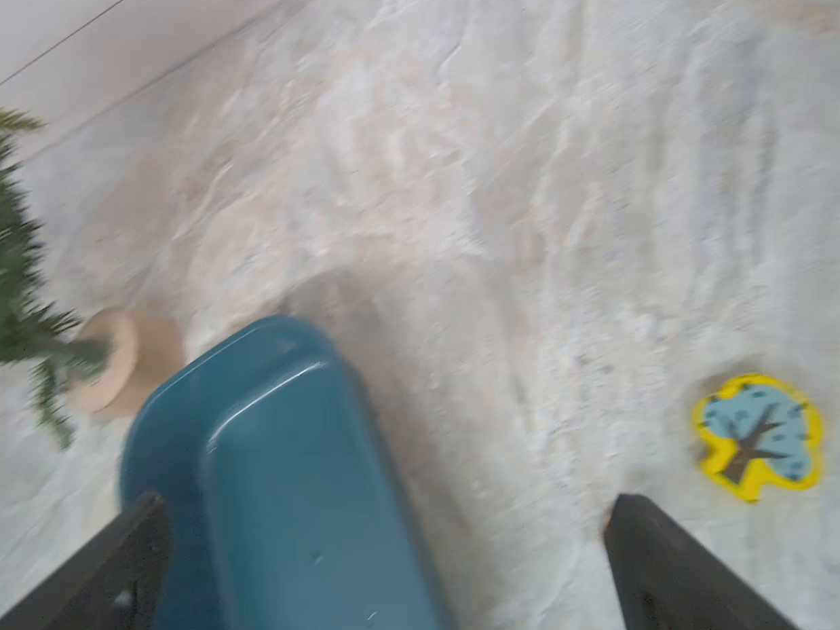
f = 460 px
The arm's lateral step to align the jaws with the teal tray at (284, 457) is 74 mm left.
The axial distance from the jaws to the teal tray at (284, 457) is 164 mm.
